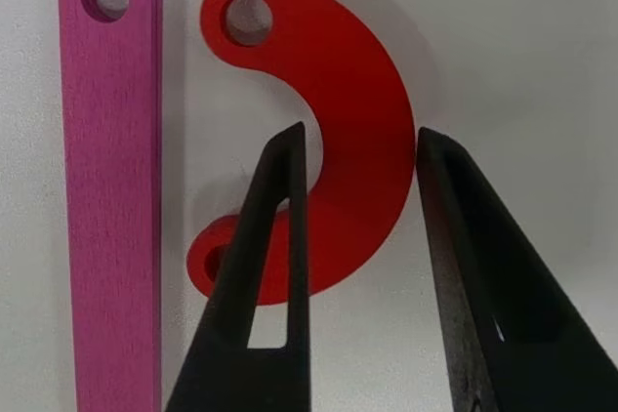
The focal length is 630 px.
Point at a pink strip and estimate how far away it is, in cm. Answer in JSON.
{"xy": [111, 219], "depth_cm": 13.2}
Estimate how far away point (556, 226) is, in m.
0.139
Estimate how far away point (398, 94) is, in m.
0.124
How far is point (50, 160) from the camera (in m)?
0.135
